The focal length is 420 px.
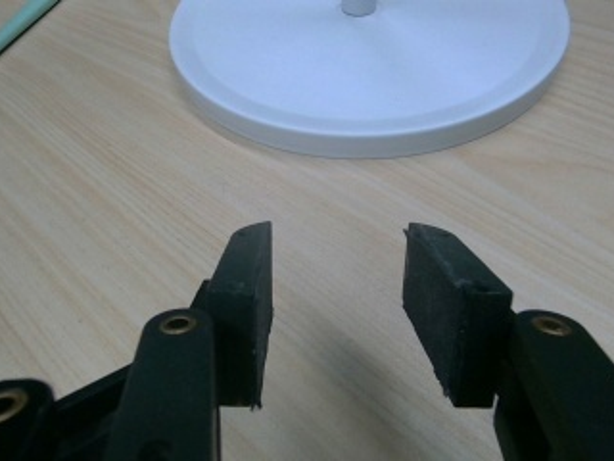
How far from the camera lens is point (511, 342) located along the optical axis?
6.8cm

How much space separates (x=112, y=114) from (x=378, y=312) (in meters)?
0.162

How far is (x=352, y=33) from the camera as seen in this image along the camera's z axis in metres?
0.213

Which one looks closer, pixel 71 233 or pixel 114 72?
pixel 71 233

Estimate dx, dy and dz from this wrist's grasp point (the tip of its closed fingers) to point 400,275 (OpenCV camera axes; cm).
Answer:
(2.4, 0.9, 3.2)

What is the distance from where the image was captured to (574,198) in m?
0.158

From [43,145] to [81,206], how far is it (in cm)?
5.0

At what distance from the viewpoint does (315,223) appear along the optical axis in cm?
15.9

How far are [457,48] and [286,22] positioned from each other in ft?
0.296

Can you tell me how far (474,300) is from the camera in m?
0.067

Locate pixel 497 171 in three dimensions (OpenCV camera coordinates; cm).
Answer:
(7.7, -2.4, 16.8)

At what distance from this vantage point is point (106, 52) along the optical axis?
0.239 m

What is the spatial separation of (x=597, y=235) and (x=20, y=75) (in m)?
0.291

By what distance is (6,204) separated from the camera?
0.176 m

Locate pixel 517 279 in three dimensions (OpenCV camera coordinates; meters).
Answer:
(0.071, 0.016, 0.140)

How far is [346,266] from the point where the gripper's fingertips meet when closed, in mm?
36

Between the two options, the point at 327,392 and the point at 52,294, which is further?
the point at 52,294

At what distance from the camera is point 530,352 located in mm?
61

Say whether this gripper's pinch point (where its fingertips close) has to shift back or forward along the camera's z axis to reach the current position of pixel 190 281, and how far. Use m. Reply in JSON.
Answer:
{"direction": "forward", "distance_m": 0.036}

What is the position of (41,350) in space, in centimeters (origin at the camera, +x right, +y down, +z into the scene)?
(-8.8, 4.0, 13.7)

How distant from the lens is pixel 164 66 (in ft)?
0.743

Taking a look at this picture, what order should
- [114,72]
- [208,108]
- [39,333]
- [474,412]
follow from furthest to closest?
[114,72] → [208,108] → [39,333] → [474,412]

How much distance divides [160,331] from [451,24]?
213 millimetres

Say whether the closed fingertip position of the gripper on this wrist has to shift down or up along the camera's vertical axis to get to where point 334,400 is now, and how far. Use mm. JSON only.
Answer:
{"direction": "down", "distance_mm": 43}

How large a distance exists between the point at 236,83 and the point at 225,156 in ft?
0.128

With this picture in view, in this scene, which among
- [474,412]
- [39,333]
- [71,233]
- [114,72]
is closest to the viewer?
[474,412]

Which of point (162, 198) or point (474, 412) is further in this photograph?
point (162, 198)
